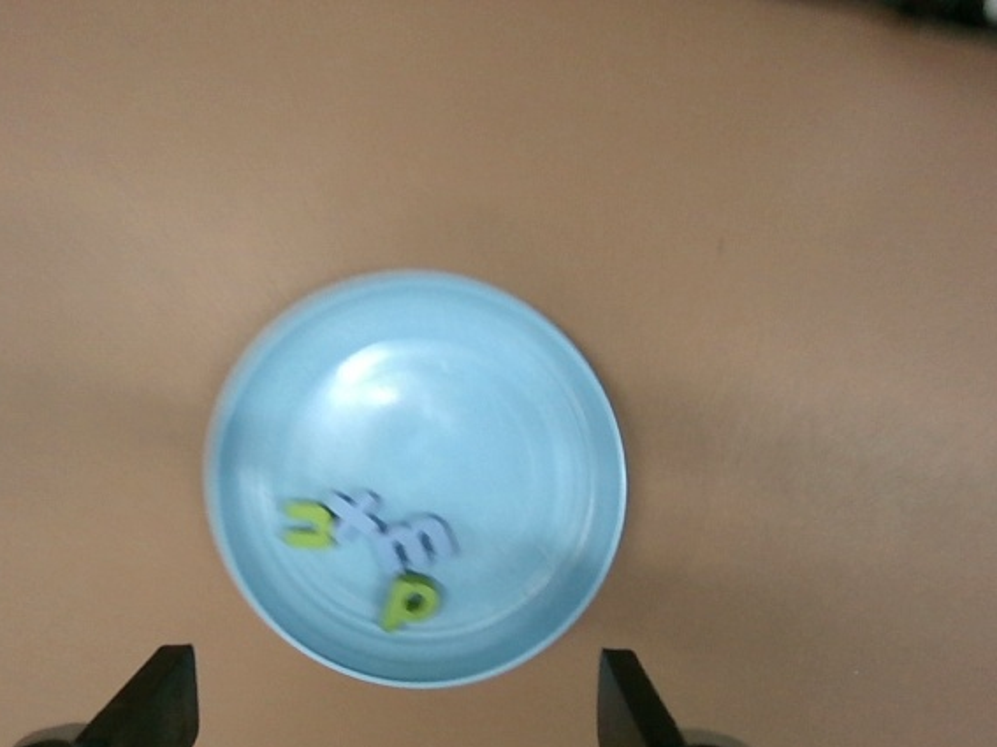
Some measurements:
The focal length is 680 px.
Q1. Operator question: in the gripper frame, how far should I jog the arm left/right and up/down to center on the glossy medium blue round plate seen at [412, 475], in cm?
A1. left: 0.4 centimeters, then up: 2.3 centimeters

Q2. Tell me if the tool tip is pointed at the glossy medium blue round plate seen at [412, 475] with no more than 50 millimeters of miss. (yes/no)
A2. yes

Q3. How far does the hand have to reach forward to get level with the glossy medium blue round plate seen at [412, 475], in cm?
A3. around 18.3 centimeters

